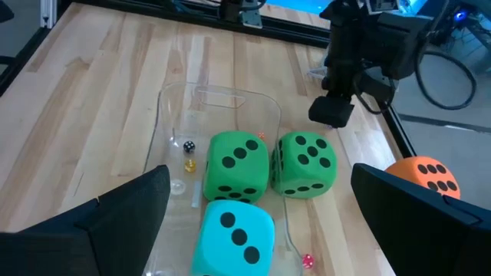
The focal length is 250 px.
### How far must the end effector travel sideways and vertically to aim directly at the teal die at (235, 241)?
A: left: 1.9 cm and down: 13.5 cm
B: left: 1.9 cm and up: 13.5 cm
A

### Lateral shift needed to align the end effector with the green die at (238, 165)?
Left: 1.8 cm

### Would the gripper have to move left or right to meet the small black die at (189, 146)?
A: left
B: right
A

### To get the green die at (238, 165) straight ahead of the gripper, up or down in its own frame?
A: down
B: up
A

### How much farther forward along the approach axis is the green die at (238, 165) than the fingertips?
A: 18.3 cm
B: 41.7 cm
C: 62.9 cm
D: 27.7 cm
A

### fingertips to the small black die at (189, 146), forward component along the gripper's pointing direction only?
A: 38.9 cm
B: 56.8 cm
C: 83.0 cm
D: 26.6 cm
D

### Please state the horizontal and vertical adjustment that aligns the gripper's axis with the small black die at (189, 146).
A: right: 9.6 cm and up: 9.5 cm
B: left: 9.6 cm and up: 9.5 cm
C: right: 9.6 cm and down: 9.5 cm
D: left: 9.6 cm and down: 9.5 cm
D

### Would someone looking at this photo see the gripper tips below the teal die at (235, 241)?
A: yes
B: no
B

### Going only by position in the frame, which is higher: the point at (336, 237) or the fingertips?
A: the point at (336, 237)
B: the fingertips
B

